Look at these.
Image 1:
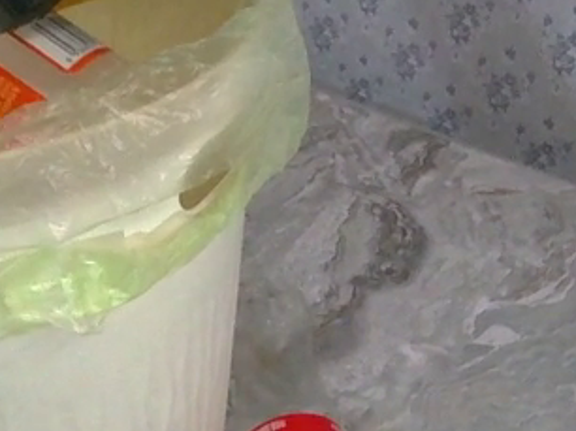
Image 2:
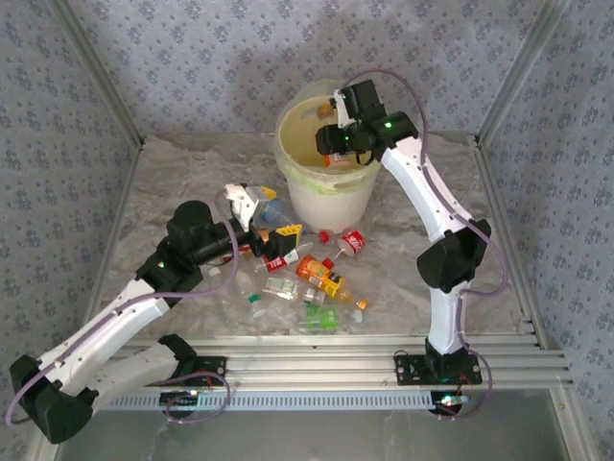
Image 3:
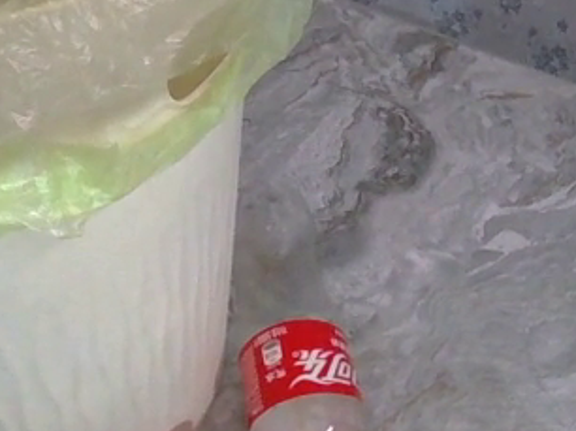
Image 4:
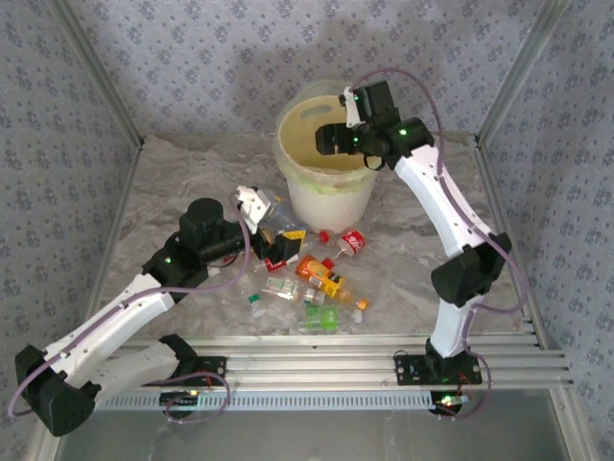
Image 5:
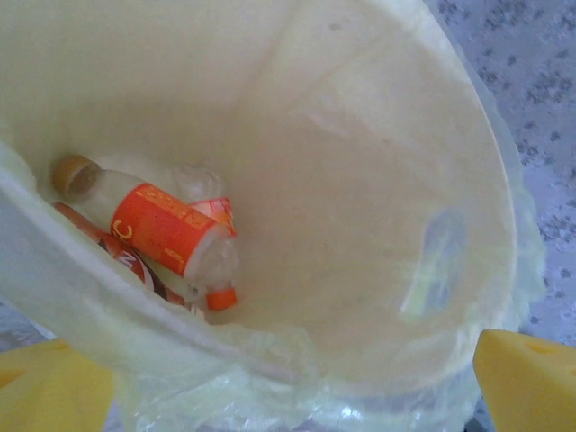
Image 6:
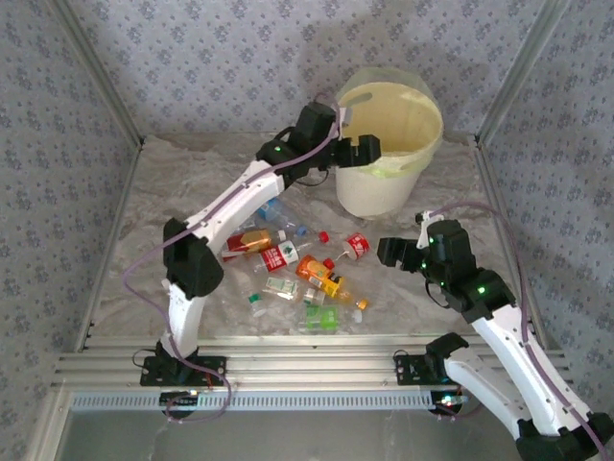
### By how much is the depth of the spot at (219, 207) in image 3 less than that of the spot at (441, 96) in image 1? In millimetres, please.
523

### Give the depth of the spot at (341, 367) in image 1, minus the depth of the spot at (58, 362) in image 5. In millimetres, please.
459

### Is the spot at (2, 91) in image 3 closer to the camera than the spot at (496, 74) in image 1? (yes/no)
Yes.

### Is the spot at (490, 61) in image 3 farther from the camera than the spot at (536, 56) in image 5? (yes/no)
Yes.

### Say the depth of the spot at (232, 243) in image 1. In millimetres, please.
331

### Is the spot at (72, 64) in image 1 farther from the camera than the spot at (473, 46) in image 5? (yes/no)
No.

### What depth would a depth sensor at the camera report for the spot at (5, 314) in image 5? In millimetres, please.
280

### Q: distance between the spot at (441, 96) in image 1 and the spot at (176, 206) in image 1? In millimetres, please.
647

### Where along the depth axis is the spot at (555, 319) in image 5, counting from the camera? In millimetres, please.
494

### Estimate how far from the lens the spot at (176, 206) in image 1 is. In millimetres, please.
244

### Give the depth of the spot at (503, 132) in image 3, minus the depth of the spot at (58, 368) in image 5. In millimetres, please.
555

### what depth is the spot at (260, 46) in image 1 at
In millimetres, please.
256

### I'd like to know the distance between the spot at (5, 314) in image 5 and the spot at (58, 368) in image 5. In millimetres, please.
282

